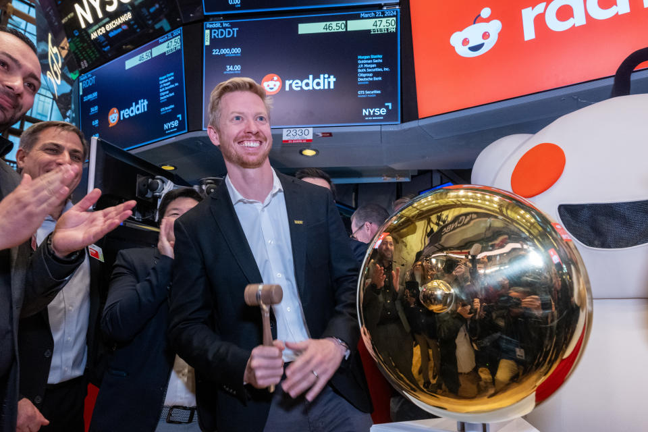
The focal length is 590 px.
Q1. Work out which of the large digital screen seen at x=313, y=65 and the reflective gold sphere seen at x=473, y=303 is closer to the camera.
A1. Going with the reflective gold sphere.

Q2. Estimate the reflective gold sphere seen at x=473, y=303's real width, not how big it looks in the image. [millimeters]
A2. Looks like 463 millimeters.

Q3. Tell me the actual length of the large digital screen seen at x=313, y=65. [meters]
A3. It comes to about 1.248 meters.

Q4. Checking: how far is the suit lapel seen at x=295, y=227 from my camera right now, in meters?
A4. Depth: 1.930 meters.

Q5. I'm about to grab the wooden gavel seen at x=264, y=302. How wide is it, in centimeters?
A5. It's about 8.7 centimeters across.

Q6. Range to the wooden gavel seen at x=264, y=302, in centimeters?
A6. Somewhere near 145.1 centimeters.

